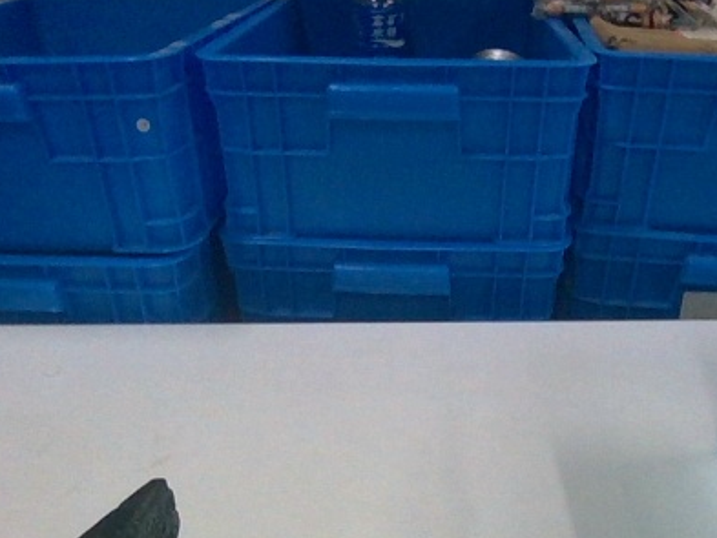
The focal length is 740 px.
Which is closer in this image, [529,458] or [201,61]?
[529,458]

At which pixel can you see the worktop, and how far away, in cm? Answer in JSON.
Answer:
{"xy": [367, 486], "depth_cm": 45.1}

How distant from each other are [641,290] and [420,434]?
313 mm

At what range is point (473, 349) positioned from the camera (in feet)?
1.910

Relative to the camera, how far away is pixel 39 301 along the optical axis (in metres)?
0.639

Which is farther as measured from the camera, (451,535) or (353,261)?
(353,261)

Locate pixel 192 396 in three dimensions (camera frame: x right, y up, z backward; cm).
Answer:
(-12.0, -9.3, -54.3)

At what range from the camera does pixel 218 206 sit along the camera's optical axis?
67.0 cm

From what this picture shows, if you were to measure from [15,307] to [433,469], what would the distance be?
393 millimetres

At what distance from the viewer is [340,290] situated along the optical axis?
2.173ft

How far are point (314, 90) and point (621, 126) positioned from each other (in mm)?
260

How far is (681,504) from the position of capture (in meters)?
0.418

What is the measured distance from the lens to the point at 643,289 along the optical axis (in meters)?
0.686

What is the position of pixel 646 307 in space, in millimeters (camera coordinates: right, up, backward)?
(279, -37, -694)

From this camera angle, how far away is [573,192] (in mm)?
679

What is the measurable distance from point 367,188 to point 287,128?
0.081 m

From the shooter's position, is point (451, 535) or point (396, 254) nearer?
point (451, 535)

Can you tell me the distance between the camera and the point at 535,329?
60.8 cm
